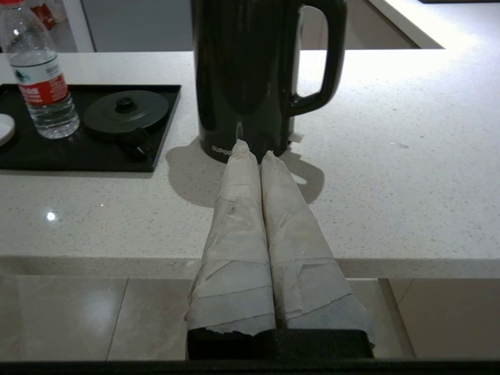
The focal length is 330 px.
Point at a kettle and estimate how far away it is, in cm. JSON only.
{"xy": [244, 78], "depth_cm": 38.6}
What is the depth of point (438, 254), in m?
0.353
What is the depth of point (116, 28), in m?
1.787
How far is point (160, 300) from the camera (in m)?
1.217
